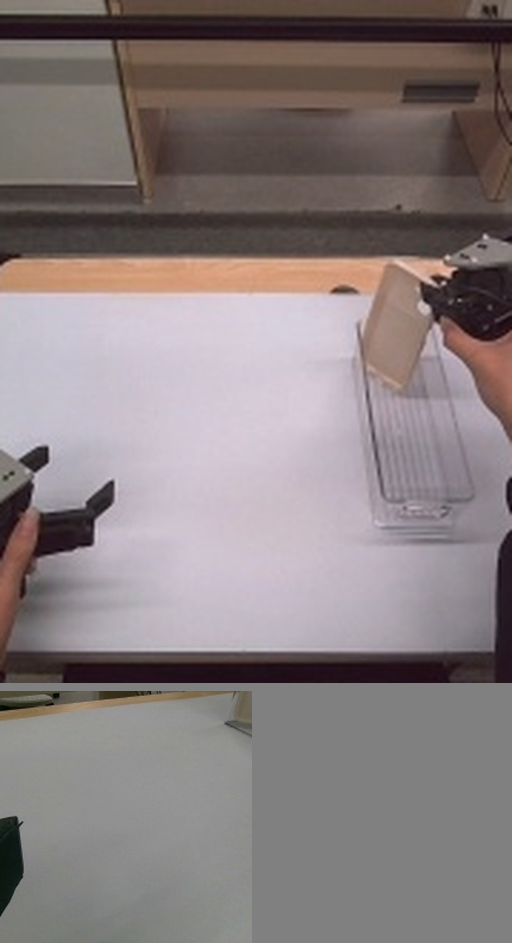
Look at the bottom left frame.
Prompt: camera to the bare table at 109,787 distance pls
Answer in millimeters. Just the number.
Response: 262

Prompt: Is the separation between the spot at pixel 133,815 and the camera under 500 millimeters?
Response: Yes.

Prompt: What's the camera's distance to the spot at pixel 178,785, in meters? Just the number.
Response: 0.277

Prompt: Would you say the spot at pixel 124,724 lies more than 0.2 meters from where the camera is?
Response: Yes.

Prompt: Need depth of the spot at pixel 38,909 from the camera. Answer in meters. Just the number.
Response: 0.159

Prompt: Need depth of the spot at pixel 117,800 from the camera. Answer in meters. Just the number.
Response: 0.248

